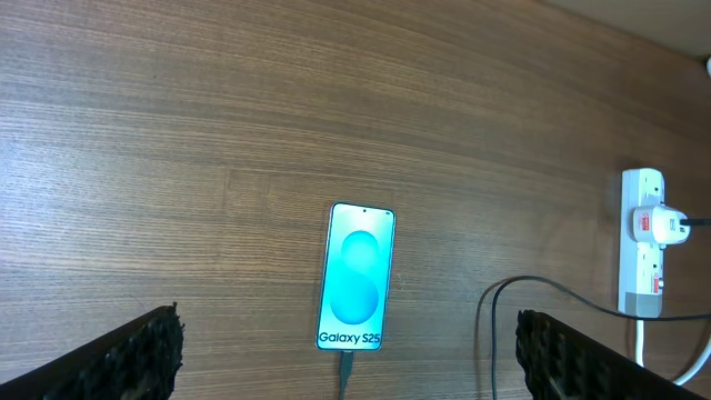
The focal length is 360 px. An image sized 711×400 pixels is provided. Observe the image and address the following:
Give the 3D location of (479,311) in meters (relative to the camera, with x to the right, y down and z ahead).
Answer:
(0.145, 0.130, 0.423)

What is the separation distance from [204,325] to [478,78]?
0.410m

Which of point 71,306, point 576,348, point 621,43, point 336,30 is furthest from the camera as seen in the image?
point 621,43

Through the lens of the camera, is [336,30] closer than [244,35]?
No

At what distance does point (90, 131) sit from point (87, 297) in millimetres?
140

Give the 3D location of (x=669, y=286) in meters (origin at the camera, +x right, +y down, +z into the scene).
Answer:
(0.473, 0.129, 0.538)

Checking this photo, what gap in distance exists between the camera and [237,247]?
33.9cm

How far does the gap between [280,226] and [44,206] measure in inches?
7.57

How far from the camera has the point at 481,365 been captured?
1.376ft

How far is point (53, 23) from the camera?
303 mm

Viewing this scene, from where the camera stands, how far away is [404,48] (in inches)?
16.28

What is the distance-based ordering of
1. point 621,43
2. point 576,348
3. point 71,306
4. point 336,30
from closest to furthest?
point 576,348, point 71,306, point 336,30, point 621,43

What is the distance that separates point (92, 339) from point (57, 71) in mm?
227

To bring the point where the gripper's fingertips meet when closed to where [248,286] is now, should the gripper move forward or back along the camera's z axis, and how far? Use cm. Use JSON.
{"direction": "forward", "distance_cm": 24.4}

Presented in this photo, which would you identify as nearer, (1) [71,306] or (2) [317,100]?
(1) [71,306]

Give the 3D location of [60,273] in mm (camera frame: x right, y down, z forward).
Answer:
(-242, 60, 292)

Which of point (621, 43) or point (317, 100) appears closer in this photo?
point (317, 100)

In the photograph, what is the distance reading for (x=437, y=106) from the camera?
42.2 centimetres

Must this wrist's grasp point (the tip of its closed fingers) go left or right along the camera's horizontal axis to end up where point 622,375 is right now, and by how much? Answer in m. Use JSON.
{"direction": "right", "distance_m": 0.048}

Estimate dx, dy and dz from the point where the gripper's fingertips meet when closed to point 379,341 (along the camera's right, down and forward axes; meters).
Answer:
(0.025, 0.111, 0.275)

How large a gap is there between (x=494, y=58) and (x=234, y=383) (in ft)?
1.546

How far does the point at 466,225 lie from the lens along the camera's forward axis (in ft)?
1.394

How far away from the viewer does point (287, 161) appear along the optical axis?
14.18 inches

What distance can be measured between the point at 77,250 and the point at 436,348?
36.0cm

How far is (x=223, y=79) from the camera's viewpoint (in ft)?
1.133

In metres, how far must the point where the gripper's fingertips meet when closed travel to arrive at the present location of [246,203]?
0.272

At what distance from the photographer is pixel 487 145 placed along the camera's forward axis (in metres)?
0.443
